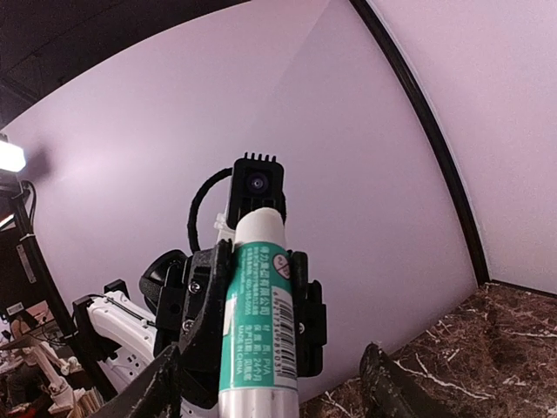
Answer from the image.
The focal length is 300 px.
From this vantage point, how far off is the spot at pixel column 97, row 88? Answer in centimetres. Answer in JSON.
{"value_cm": 58.3}

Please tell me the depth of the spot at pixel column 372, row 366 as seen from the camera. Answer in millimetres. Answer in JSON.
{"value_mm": 81}

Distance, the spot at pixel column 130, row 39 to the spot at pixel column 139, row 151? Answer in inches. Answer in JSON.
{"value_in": 111.0}

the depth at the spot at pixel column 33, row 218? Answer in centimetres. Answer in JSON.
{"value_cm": 55.6}

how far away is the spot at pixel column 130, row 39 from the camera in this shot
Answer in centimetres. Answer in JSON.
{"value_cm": 254.8}

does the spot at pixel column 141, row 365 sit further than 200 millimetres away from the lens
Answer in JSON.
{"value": true}

